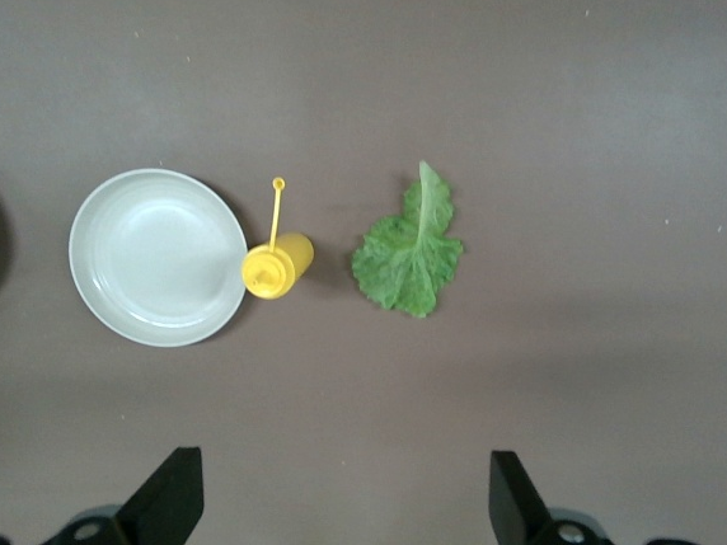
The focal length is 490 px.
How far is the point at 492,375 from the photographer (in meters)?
0.59

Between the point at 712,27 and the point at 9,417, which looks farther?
the point at 9,417

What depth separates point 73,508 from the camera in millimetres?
633

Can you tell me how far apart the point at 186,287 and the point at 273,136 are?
0.20 meters

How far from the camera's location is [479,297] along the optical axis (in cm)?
57.6

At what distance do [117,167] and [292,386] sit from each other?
0.32 meters

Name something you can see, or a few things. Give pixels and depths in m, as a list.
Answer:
- yellow squeeze bottle [276, 266]: 0.420 m
- green lettuce leaf [409, 249]: 0.544 m
- beige plate [151, 254]: 0.569 m

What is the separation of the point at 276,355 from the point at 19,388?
12.48 inches

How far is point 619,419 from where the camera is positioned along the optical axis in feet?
1.96

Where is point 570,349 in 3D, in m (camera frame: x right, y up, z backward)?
(0.250, -0.094, -0.583)

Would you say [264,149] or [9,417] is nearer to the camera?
[264,149]

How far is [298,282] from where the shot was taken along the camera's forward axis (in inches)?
22.73

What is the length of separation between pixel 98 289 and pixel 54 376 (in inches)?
5.33

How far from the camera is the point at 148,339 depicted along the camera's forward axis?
57.4 cm

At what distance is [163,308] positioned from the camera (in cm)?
57.9

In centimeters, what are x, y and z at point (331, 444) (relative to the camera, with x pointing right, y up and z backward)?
(-4.0, -21.5, -61.1)

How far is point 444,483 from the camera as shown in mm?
617
